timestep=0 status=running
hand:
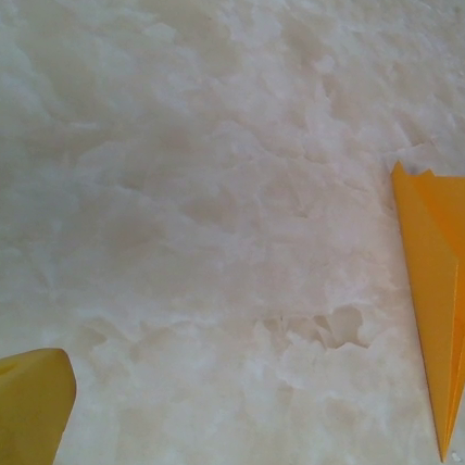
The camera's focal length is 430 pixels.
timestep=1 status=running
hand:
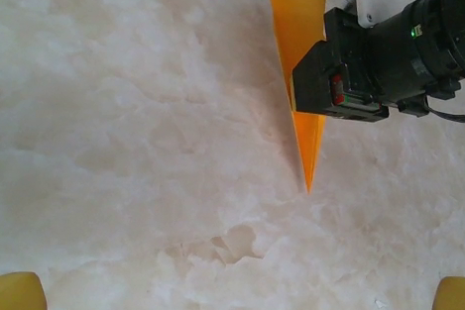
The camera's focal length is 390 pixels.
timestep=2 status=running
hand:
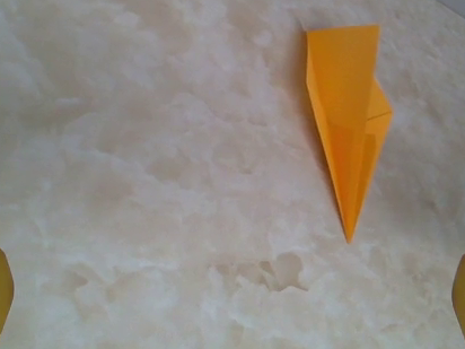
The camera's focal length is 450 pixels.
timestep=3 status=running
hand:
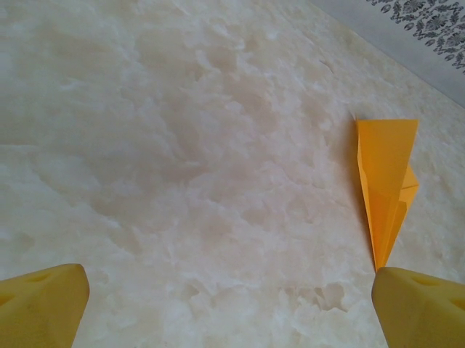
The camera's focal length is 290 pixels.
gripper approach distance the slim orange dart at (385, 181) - 9.1 inches
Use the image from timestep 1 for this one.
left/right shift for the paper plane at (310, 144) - Right 2.5 inches
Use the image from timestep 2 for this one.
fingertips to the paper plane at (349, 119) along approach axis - 10.8 inches
